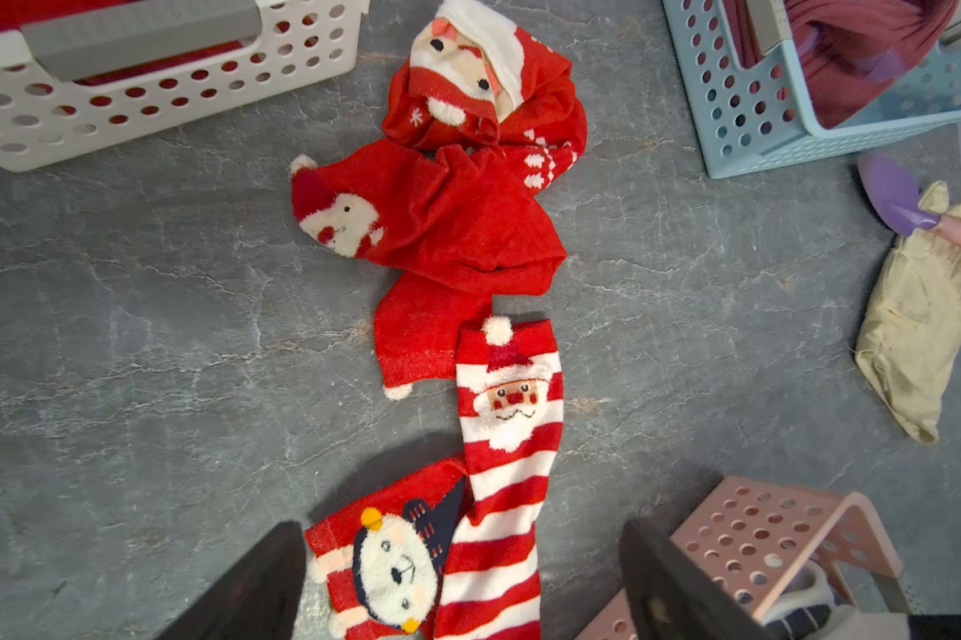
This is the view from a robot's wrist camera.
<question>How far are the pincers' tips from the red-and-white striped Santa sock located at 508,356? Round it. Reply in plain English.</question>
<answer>Right now, the red-and-white striped Santa sock located at 508,356 is 17 cm from the gripper tips.</answer>
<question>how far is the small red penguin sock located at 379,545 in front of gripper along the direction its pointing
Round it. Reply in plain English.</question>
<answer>The fingertips would come level with the small red penguin sock located at 379,545 after a forward move of 8 cm.</answer>
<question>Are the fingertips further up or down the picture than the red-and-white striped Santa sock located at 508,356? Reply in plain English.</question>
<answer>In the picture, the fingertips appear further down.</answer>
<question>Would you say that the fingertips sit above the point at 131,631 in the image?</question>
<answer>Yes.</answer>
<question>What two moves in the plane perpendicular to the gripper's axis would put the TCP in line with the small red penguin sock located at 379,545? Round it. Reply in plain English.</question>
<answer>The in-plane displacement from the gripper axis to the small red penguin sock located at 379,545 amounts to 4 cm left and 11 cm down.</answer>
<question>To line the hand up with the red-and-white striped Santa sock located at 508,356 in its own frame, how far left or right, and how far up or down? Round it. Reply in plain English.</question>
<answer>The in-plane displacement from the gripper axis to the red-and-white striped Santa sock located at 508,356 amounts to 4 cm right and 4 cm down.</answer>
